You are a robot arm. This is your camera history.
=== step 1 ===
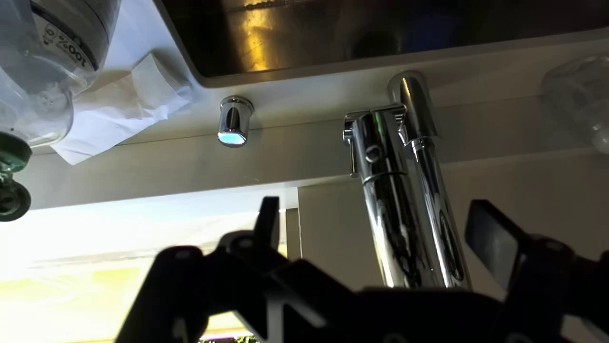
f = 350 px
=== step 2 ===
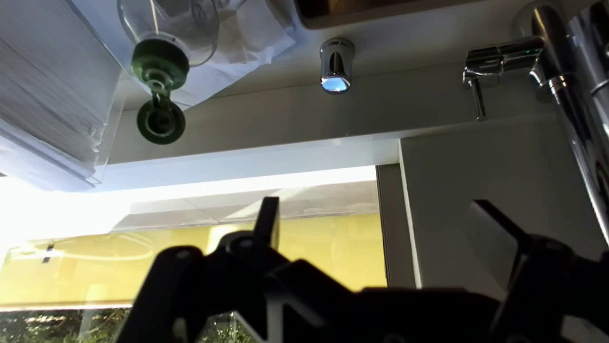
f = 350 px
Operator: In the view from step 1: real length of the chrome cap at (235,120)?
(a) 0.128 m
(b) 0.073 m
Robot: b
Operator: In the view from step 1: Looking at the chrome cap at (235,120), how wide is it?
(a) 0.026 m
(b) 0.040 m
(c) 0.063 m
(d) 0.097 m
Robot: b
